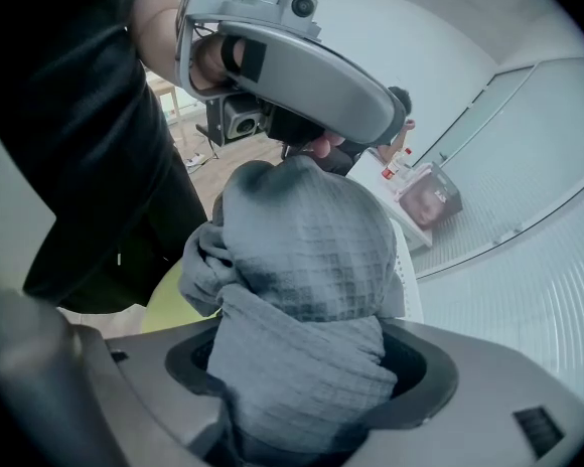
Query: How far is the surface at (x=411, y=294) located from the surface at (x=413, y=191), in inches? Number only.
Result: 24.0
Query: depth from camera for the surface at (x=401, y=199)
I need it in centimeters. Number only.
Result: 67.7
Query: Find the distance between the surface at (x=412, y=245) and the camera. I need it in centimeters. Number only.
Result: 72.4
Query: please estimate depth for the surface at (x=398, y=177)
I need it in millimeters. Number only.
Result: 813
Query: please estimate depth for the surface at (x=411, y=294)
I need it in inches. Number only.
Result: 9.7
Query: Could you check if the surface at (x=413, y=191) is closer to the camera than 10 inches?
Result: no
